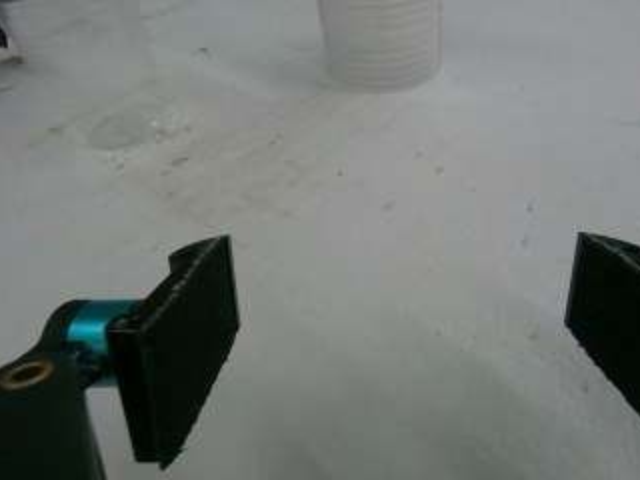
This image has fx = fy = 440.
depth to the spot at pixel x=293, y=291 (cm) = 15.3
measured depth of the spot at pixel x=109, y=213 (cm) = 20.0
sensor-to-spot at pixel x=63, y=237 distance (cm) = 19.3
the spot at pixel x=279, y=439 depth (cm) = 11.7
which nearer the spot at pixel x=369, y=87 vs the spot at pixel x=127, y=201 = spot at pixel x=127, y=201
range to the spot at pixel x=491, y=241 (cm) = 15.4
